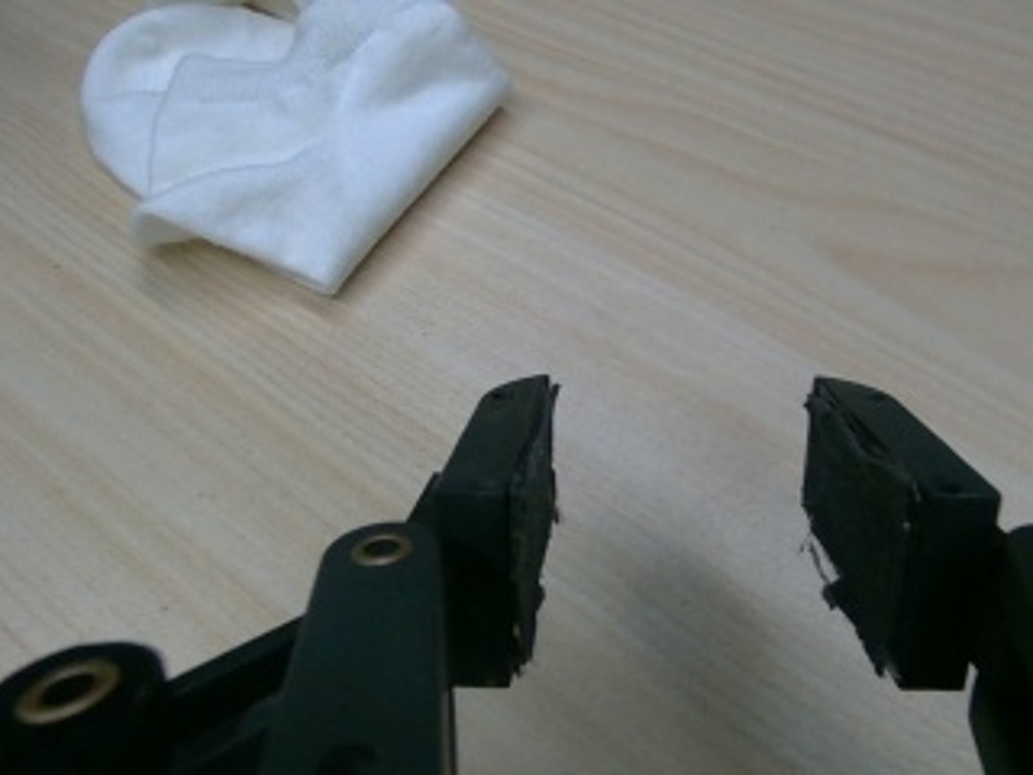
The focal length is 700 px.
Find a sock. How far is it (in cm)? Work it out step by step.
Location: (282, 137)
Opposite edges: (92, 146), (463, 146)
Size in pixels = 463 - 92 = 371 px
Real size ~ 9.7 cm
Distance from the camera = focal length * real size / size in pixels = 700 * 9.7 / 371 = 18.3 cm
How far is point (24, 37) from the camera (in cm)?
21.7
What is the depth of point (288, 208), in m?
0.162
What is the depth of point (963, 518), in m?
0.067
